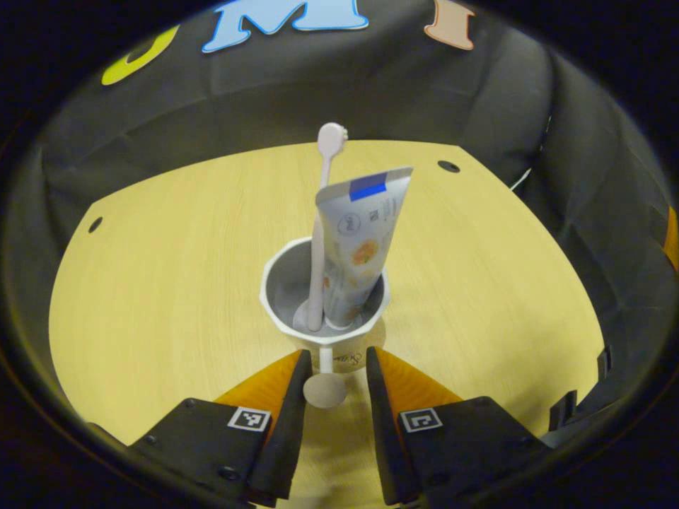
1. Distance from camera: which is greater, the spot at pixel (204, 396) or the desktop at (159, 283)?
The desktop at (159, 283).
